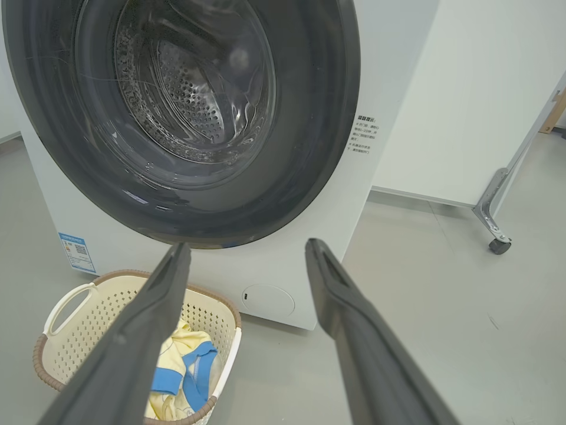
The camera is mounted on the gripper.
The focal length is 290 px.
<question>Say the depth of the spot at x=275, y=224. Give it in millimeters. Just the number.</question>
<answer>423</answer>
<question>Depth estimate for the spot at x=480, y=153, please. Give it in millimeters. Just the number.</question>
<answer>1034</answer>
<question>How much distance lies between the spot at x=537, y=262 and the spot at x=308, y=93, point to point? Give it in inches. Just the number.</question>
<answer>42</answer>
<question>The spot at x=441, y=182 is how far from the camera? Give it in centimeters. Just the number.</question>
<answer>110</answer>
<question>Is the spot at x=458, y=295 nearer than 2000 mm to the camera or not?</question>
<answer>yes</answer>
